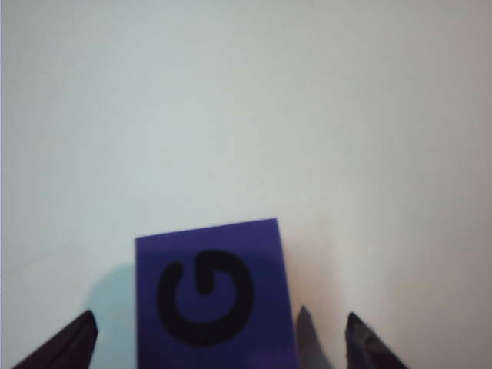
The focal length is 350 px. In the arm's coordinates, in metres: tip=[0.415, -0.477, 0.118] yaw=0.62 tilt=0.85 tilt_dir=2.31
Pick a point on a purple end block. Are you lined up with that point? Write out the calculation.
Purple end block: pixel (214, 307)
Where the gripper would land, going straight down: (230, 323)
Offset right in the image ≈ -0.006 m
Offset up in the image ≈ 0.004 m
Image right, in the arm's axes = (cos(yaw), sin(yaw)) = (cos(0.62), sin(0.62)) = (0.814, 0.581)
Image up, in the arm's axes = (-sin(yaw), cos(yaw)) = (-0.581, 0.814)
Move = offset right × image right + offset up × image up = -0.006 × (0.814, 0.581) + 0.004 × (-0.581, 0.814) = (-0.007, 0.000) m
Target = tip + move = (0.415, -0.477) + (-0.007, 0.000) = (0.408, -0.477) m
Distance to move = √((-0.007)² + 0.000²) = 0.007 m
Lined up (within 0.02 m)? 0.007 < 0.02, so yes
